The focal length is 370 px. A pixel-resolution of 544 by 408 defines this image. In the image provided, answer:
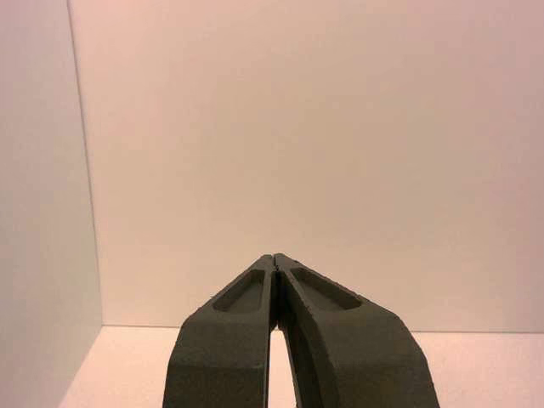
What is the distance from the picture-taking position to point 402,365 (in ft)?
0.235

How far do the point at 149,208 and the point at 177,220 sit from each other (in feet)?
0.158

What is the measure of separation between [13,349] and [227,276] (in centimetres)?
31.7

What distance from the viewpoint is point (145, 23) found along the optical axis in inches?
19.55

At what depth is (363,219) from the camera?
23.62 inches

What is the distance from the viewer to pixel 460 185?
0.590m

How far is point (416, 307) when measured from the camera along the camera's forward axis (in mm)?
656

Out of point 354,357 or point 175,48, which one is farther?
point 175,48

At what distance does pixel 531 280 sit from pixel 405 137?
1.140ft

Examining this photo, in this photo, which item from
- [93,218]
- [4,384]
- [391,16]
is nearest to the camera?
[4,384]

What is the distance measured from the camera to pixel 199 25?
50.1 centimetres

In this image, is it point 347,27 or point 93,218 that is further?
point 93,218

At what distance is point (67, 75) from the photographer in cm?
49.1

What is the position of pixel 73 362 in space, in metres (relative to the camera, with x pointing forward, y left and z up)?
(0.528, 0.297, -0.237)

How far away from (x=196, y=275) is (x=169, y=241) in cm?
7.6

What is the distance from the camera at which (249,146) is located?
556mm

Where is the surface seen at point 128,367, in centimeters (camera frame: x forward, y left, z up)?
(56.2, 22.6, -25.8)

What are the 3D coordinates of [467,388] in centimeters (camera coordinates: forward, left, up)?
(55.0, -28.6, -27.0)

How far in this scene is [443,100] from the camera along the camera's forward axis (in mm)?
548

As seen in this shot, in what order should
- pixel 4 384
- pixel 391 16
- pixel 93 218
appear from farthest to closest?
pixel 93 218 → pixel 391 16 → pixel 4 384

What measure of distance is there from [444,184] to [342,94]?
216mm

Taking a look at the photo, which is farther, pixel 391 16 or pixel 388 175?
pixel 388 175

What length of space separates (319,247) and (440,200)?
0.205m
